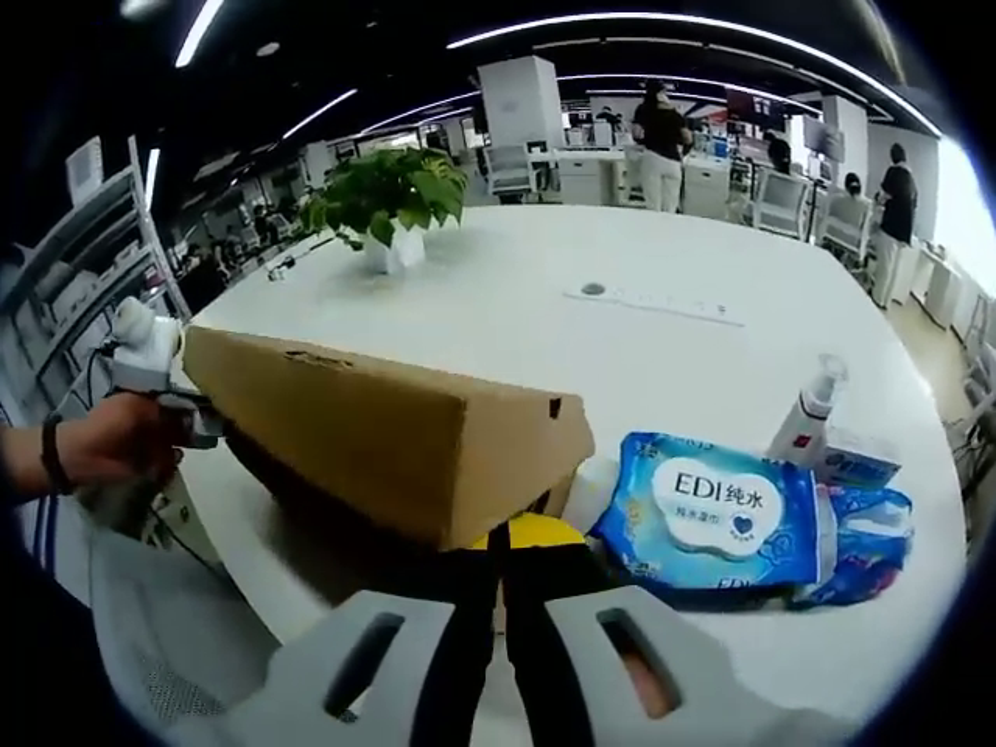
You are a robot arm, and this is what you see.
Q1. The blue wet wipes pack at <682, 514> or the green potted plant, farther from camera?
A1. The green potted plant

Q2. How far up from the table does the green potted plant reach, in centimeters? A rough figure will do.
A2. 26cm

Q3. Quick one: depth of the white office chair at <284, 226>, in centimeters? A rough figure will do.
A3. 454cm

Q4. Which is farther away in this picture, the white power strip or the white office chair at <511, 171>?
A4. The white office chair

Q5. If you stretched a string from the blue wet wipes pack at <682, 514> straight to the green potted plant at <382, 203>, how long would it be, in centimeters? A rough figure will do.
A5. 67cm

